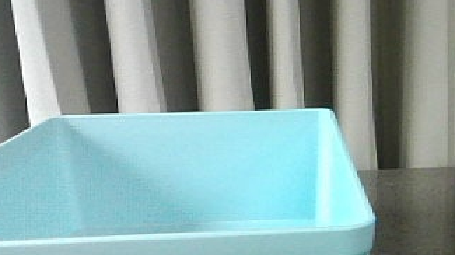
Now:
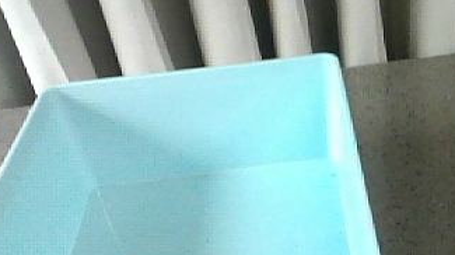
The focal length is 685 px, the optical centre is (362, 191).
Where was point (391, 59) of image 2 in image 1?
[381, 168]
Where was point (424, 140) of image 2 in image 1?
[411, 213]
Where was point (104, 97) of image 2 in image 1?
[107, 131]
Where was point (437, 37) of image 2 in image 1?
[426, 154]
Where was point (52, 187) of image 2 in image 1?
[39, 198]
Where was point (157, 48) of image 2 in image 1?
hidden
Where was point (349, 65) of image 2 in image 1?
hidden
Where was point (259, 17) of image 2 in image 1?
hidden
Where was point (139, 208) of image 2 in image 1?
hidden
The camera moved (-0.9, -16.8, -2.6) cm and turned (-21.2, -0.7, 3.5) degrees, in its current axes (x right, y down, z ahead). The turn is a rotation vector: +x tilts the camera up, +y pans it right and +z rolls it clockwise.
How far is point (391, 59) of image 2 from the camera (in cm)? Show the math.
Match in image 1: (381, 168)
Lens distortion: small
Without the rotation = (381, 168) rotated by (21.2, 0.7, -3.5) degrees = (382, -103)
Parallax in y = -103 - 59 = -162 px
Pixels from centre = -103 - 191 = -294 px
Depth = (focal length * move down - pixels from centre * move ahead) / parallax = (685 * (-16.8) - (-294) * (-2.6)) / (-162) = (-11508 - 764.4) / (-162) = -12272.4 / (-162) = 75.8 cm
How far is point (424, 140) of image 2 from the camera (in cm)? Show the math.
Match in image 1: (411, 213)
Lens distortion: small
Without the rotation = (411, 213) rotated by (21.2, 0.7, -3.5) degrees = (416, -53)
Parallax in y = -53 - 140 = -193 px
Pixels from centre = -53 - 191 = -244 px
Depth = (focal length * move down - pixels from centre * move ahead) / parallax = (685 * (-16.8) - (-244) * (-2.6)) / (-193) = (-11508 - 634.4) / (-193) = -12142.4 / (-193) = 62.9 cm
